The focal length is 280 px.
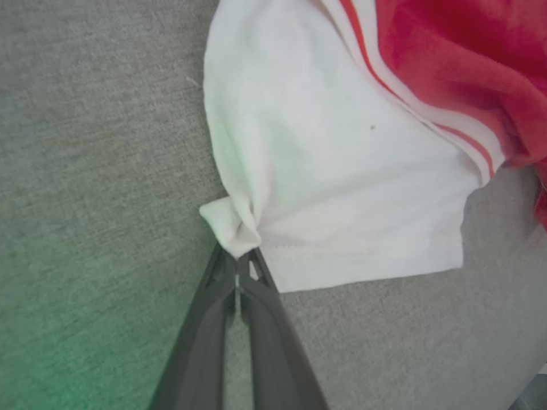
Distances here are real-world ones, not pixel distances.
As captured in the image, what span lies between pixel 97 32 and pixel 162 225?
0.061 m

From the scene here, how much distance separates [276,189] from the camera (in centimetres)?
9.6

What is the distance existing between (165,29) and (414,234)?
4.91 inches

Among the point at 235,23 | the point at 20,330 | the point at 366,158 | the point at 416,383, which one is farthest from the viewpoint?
the point at 416,383

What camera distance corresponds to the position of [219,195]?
89mm

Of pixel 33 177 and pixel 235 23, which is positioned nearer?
pixel 33 177

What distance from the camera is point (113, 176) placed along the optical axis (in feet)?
0.250

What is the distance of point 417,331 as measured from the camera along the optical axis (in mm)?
128

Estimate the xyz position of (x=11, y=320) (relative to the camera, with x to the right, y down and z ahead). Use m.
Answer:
(-0.070, 0.031, 0.066)

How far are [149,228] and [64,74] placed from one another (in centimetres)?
5.1

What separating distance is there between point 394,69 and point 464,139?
0.046m

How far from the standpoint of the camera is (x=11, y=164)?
66mm

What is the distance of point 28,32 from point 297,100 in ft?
0.274

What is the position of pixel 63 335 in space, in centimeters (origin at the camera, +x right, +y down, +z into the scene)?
(-5.8, 3.6, 7.1)

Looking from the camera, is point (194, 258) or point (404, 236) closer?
point (194, 258)

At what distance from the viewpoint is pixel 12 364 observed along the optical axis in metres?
0.066

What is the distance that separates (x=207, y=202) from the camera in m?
0.088

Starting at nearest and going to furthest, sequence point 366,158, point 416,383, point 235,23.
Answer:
point 235,23 → point 366,158 → point 416,383

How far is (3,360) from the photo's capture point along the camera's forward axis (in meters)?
0.065

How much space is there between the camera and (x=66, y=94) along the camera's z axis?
0.235 feet

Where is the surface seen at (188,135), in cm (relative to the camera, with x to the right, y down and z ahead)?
(-2.7, -2.2, 8.5)

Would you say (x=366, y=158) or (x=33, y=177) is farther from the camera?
(x=366, y=158)

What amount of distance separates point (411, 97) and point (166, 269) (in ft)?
0.388
